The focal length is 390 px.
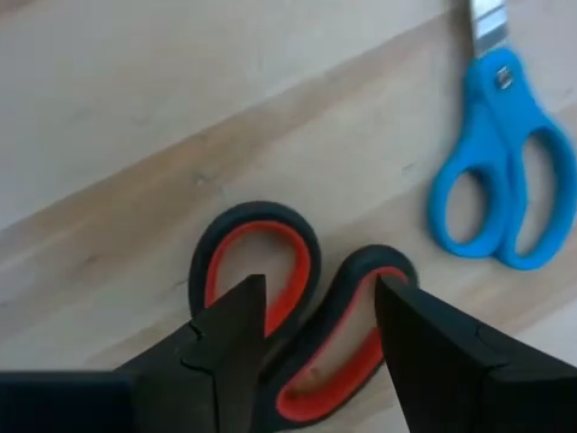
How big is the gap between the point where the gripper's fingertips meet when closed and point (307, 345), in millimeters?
23

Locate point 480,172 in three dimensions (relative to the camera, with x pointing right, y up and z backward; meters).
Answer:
(0.061, 0.014, -0.124)

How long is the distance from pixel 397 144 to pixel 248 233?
52mm

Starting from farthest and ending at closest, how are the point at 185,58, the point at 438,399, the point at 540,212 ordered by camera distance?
the point at 540,212 > the point at 185,58 > the point at 438,399

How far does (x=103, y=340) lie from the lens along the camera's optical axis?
118 mm

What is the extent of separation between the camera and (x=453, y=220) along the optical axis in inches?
5.04

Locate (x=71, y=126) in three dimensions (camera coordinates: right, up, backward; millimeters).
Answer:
(-56, 23, -100)

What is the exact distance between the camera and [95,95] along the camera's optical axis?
99 mm

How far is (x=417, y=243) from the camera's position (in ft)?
0.419

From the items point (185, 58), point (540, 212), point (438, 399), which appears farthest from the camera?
point (540, 212)

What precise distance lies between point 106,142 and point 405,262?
94 mm

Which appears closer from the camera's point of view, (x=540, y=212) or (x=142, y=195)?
(x=142, y=195)

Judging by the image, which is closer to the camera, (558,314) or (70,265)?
(70,265)

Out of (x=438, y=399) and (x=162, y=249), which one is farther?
(x=162, y=249)

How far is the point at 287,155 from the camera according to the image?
112mm

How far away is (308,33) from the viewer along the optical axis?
104 millimetres

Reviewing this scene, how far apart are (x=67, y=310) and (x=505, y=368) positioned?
0.112m

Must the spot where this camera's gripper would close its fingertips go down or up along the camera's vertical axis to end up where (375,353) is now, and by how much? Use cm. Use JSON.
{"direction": "down", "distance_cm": 2.6}

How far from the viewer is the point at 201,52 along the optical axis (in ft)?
0.331

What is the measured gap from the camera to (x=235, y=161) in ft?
0.361

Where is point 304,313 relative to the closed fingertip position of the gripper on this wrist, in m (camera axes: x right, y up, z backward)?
(-0.005, -0.011, -0.014)

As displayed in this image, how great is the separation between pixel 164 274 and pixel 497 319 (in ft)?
0.391

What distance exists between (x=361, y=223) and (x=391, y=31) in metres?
0.055

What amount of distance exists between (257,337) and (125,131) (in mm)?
63

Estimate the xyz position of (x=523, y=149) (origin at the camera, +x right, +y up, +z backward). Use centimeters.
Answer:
(7.6, 2.2, -12.6)

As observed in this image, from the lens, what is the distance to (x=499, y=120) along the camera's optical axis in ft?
0.381

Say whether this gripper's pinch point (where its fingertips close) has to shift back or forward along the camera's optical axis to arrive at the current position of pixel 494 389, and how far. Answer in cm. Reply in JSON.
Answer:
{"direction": "back", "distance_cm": 5.3}
